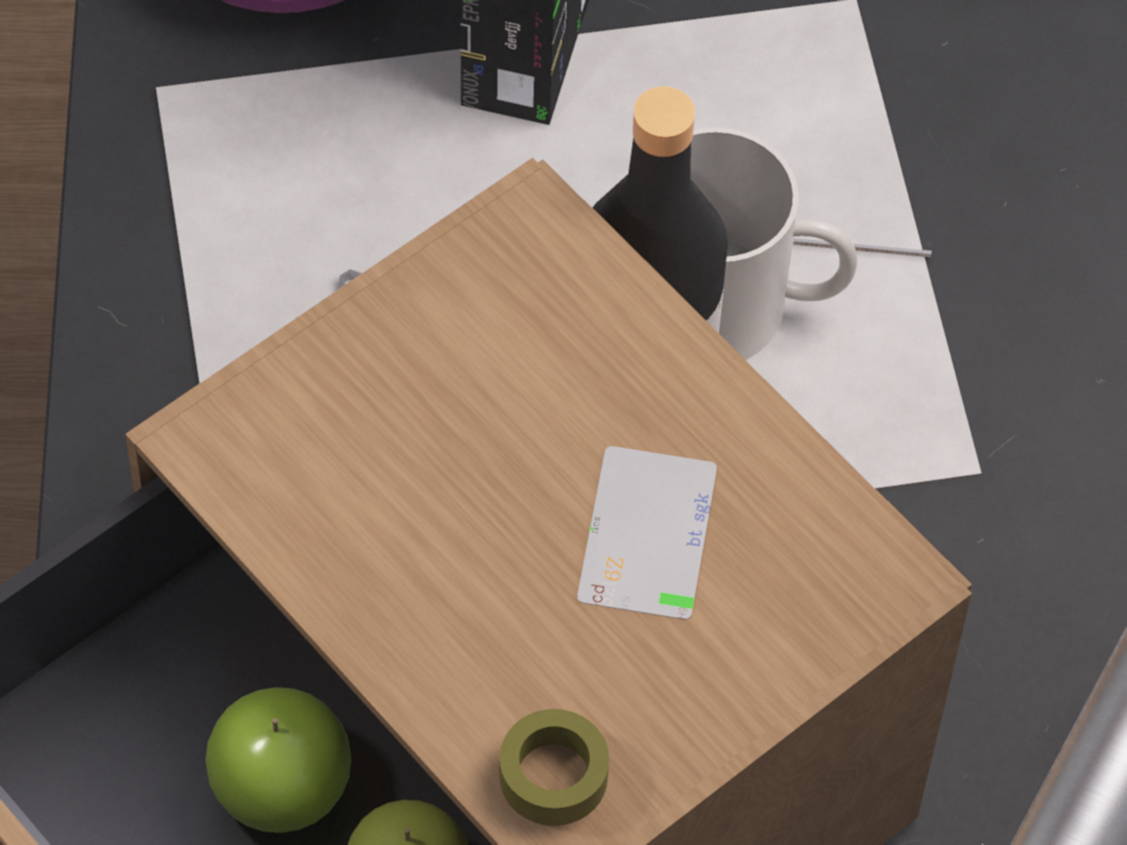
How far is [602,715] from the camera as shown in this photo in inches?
69.90

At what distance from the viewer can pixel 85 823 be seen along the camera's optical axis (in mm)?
1869

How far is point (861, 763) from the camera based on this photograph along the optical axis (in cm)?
188.5

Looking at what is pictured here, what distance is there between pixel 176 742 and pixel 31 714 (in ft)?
0.240

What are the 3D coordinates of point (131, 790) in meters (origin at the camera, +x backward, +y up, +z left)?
(-1.878, -0.179, 0.210)

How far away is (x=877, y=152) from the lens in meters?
2.241

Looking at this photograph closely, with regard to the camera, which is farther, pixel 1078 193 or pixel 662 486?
pixel 1078 193

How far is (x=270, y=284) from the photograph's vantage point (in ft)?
7.166

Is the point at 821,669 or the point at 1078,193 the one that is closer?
the point at 821,669

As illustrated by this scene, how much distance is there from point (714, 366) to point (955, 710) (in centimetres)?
29.3

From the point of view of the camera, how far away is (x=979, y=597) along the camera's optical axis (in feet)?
6.874

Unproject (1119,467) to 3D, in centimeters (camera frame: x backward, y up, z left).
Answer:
(-213.9, -2.5, -30.8)

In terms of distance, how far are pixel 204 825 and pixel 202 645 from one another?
98mm

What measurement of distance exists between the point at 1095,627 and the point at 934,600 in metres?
0.300

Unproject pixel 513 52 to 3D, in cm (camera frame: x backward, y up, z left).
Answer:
(-219.2, 21.0, 2.8)

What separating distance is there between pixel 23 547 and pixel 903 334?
853 mm

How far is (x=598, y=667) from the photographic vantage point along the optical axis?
5.867 ft

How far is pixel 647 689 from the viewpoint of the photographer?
1.783m

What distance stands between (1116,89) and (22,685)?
0.768 meters

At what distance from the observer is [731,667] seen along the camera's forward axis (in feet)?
5.872
